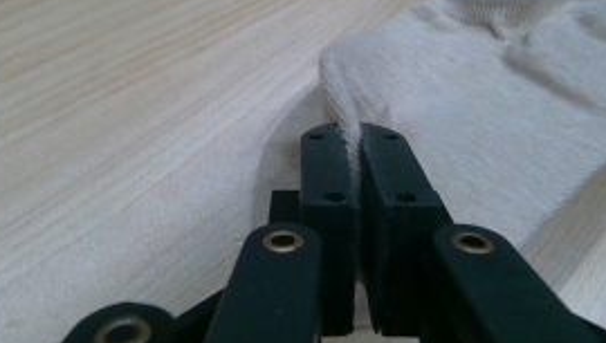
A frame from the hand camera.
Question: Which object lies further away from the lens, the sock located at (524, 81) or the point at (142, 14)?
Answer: the point at (142, 14)

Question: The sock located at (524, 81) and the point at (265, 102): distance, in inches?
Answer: 3 inches

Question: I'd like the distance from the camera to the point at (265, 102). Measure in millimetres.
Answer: 171 millimetres

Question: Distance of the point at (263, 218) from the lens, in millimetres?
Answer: 150 millimetres

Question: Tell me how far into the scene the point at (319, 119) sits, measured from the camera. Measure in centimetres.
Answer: 17 centimetres

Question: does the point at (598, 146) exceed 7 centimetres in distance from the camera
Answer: yes

